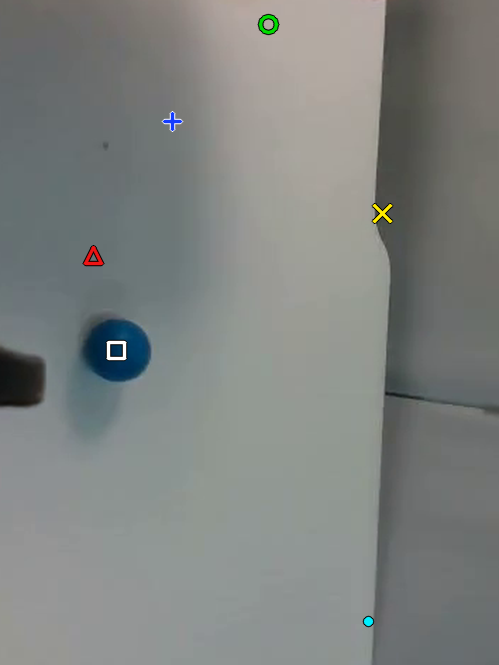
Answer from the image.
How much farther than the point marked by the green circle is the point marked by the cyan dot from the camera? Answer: About 14.3 cm.
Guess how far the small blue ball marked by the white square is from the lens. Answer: About 56.1 cm.
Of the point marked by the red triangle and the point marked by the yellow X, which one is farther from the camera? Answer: The point marked by the yellow X.
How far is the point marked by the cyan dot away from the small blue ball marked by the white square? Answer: About 43.4 cm.
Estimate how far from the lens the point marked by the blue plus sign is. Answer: About 63.0 cm.
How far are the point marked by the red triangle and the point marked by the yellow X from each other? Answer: About 38.1 cm.
